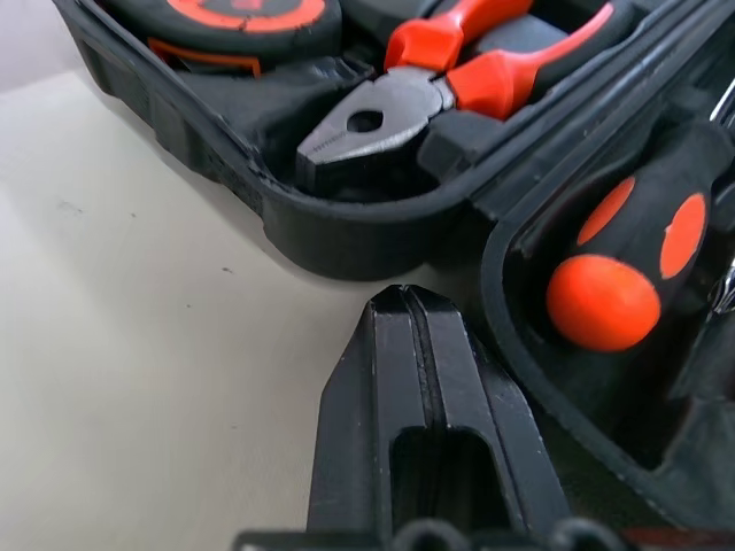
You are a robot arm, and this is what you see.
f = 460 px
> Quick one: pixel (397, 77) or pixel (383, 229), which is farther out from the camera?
pixel (397, 77)
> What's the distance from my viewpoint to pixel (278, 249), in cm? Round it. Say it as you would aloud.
ten centimetres
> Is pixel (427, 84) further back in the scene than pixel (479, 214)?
yes
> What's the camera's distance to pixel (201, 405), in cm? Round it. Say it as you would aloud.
nine centimetres
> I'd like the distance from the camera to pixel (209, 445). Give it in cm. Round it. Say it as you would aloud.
eight centimetres
